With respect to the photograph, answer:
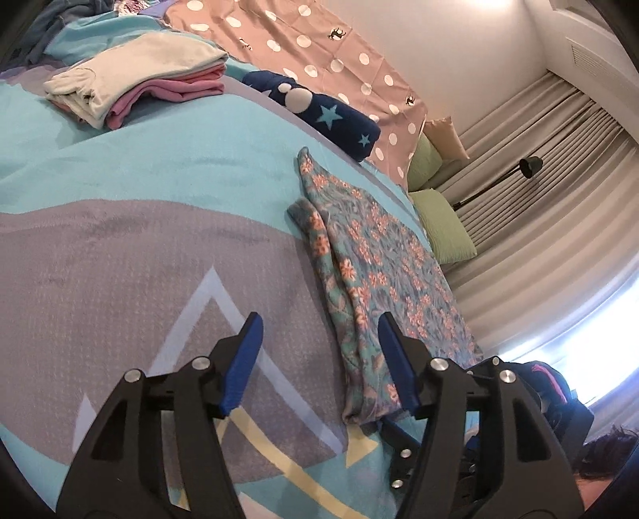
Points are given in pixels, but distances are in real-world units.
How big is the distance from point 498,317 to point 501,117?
1518 millimetres

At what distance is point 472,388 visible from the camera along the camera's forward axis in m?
0.065

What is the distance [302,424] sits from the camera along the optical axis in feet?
0.367

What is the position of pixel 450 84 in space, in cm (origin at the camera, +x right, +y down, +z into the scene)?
(89.8, -115.7, 120.8)

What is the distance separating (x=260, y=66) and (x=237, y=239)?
718 mm

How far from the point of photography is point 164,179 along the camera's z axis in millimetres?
143

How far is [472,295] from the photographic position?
1327mm

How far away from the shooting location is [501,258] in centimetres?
122.3

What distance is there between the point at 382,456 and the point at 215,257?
0.600 ft

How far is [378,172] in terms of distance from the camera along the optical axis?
38.59 inches

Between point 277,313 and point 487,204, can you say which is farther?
point 487,204

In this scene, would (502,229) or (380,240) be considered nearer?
(380,240)

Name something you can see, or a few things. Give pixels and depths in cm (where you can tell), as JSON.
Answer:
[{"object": "pink polka-dot sheet", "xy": [332, 52], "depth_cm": 85.8}, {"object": "black lamp", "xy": [529, 166]}, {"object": "bed blanket", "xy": [132, 248], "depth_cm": 10.6}]

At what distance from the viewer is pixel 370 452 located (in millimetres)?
127

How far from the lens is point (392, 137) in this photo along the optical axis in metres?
1.206

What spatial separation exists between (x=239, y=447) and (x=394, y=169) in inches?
51.90

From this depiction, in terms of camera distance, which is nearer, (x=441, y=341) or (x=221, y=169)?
(x=221, y=169)

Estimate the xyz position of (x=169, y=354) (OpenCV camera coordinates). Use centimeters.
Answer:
(-6.8, 4.6, 9.0)
